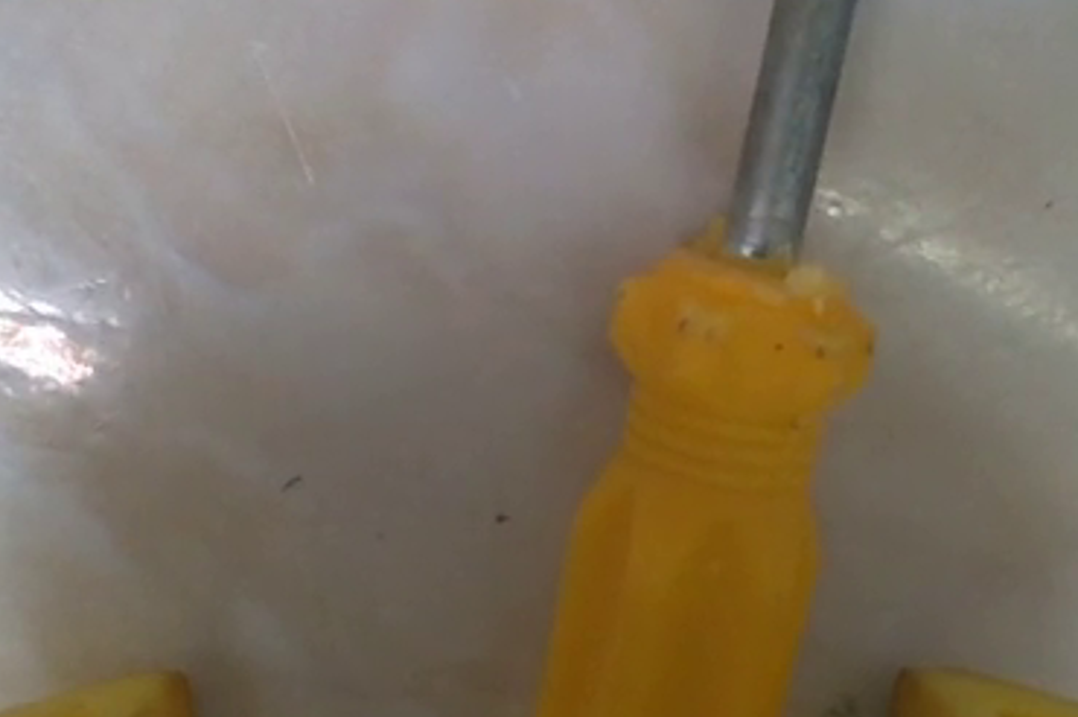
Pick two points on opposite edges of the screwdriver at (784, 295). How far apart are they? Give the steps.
True span ≈ 1.4 cm
Edge pixels: (653, 269), (856, 310)
Apparent span = √((856 - 653)² + (310 - 269)²) = 207 px
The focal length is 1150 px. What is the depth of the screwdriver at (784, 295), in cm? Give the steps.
Distance from the camera = focal length × true span / apparent span = 1150 × 1.4 / 207 = 7.8 cm
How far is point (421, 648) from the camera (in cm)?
9.3
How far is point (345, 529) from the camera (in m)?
0.091
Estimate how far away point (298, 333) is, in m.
0.087
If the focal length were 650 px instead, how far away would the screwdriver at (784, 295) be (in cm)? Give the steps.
Distance from the camera = focal length × true span / apparent span = 650 × 1.4 / 207 = 4.4 cm
